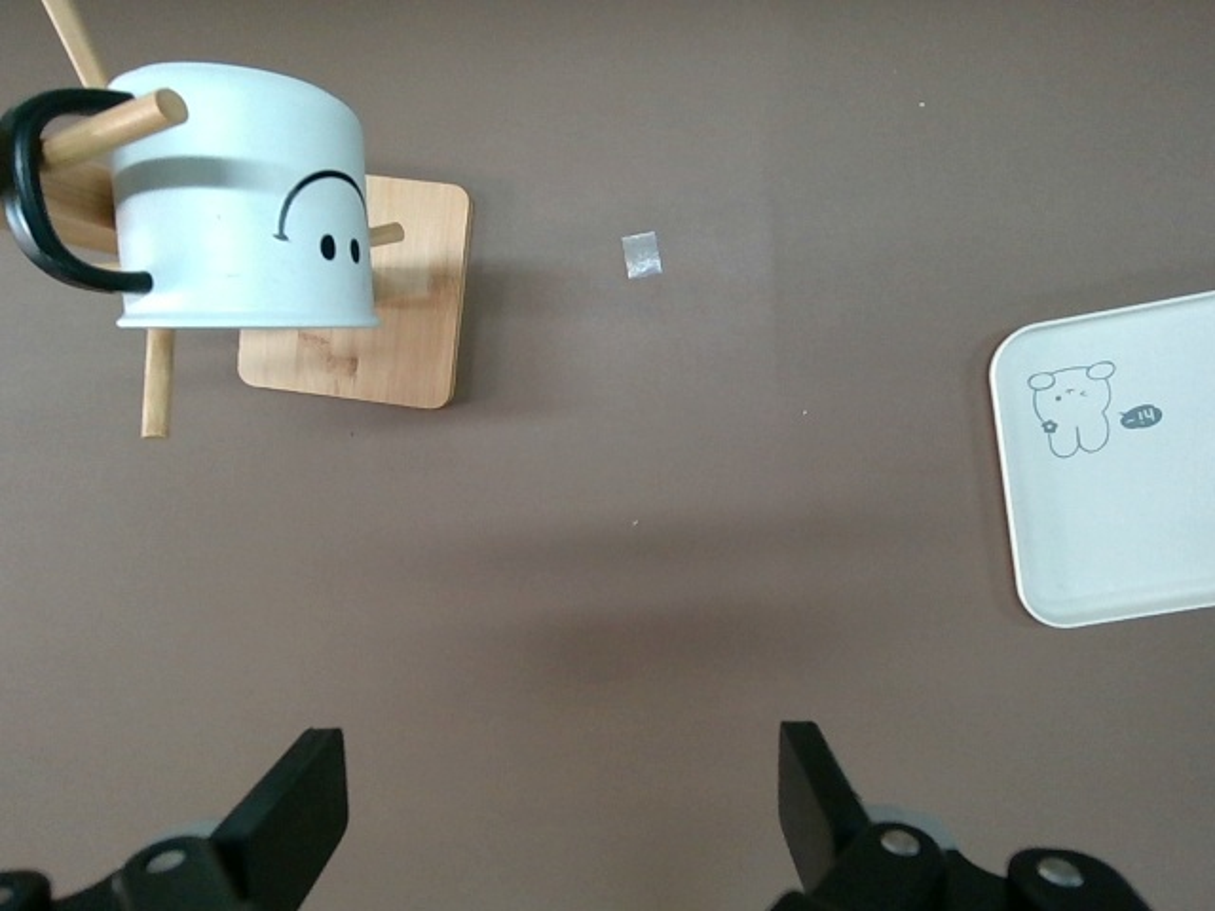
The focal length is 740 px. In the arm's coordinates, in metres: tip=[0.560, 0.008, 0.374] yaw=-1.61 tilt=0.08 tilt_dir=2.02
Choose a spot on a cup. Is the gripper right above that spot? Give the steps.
Cup: at (242, 200)
Spot straight below the gripper: (638, 482)
Gap right in the image ≈ -0.108 m
Gap up in the image ≈ 0.138 m
Image right, in the arm's axes = (cos(yaw), sin(yaw)) = (cos(-1.61), sin(-1.61)) = (-0.039, -0.999)
Image up, in the arm's axes = (-sin(yaw), cos(yaw)) = (0.999, -0.039)
Move = gap right * image right + gap up * image up = -0.108 * (-0.039, -0.999) + 0.138 * (0.999, -0.039) = (0.142, 0.103) m
Goal = tip + move = (0.560, 0.008) + (0.142, 0.103) = (0.702, 0.111) m
Distance to move = sqrt(0.142^2 + 0.103^2) = 0.175 m
Lined up (within 0.02 m)? 0.175 >= 0.02, so no
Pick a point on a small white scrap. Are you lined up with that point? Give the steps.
Small white scrap: at (642, 260)
Spot straight below the gripper: (638, 482)
Gap right in the image ≈ 0.006 m
Gap up in the image ≈ 0.158 m
Image right, in the arm's axes = (cos(yaw), sin(yaw)) = (cos(-1.61), sin(-1.61)) = (-0.039, -0.999)
Image up, in the arm's axes = (-sin(yaw), cos(yaw)) = (0.999, -0.039)
Move = gap right * image right + gap up * image up = 0.006 * (-0.039, -0.999) + 0.158 * (0.999, -0.039) = (0.158, -0.012) m
Goal = tip + move = (0.560, 0.008) + (0.158, -0.012) = (0.718, -0.004) m
Distance to move = sqrt(0.158^2 + (-0.012)^2) = 0.158 m
Lined up (within 0.02 m)? 0.158 >= 0.02, so no
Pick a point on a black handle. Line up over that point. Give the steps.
Black handle: at (40, 245)
Spot straight below the gripper: (638, 482)
Gap right in the image ≈ -0.155 m
Gap up in the image ≈ 0.121 m
Image right, in the arm's axes = (cos(yaw), sin(yaw)) = (cos(-1.61), sin(-1.61)) = (-0.039, -0.999)
Image up, in the arm's axes = (-sin(yaw), cos(yaw)) = (0.999, -0.039)
Move = gap right * image right + gap up * image up = -0.155 * (-0.039, -0.999) + 0.121 * (0.999, -0.039) = (0.127, 0.150) m
Goal = tip + move = (0.560, 0.008) + (0.127, 0.150) = (0.687, 0.158) m
Distance to move = sqrt(0.127^2 + 0.150^2) = 0.197 m
Lined up before the move (within 0.02 m)? 0.197 >= 0.02, so no
